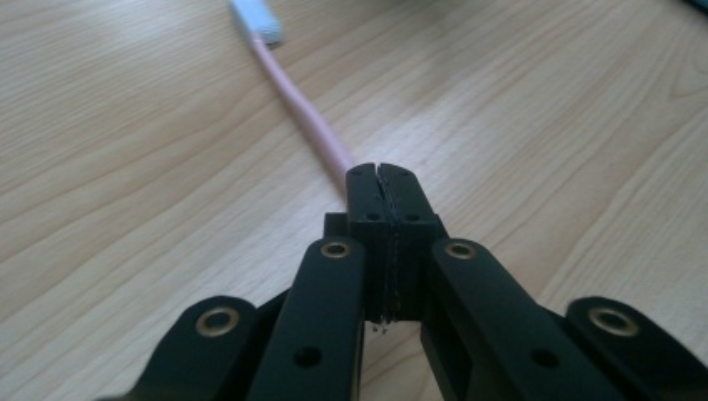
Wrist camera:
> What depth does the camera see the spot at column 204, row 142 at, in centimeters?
14.9 cm or so.
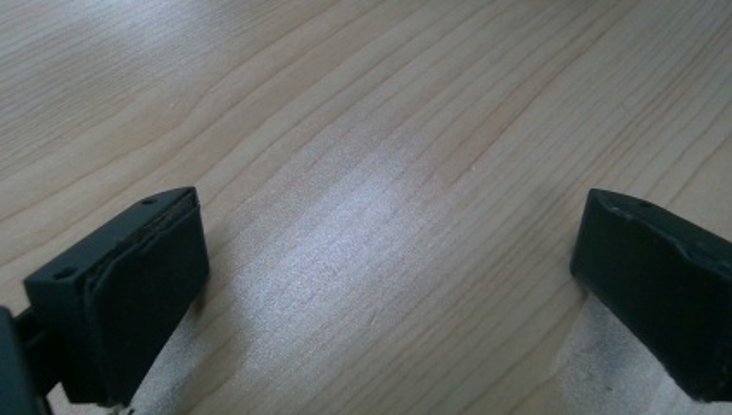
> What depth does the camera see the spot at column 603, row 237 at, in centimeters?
7.6 cm or so.
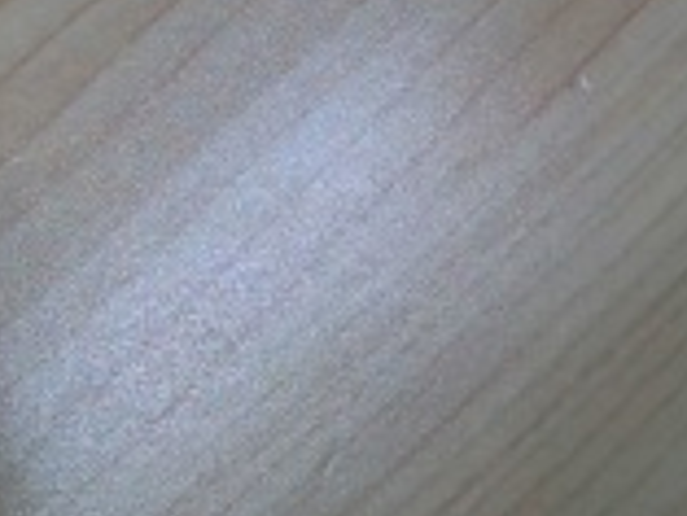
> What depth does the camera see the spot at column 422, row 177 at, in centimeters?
10.4 cm or so.
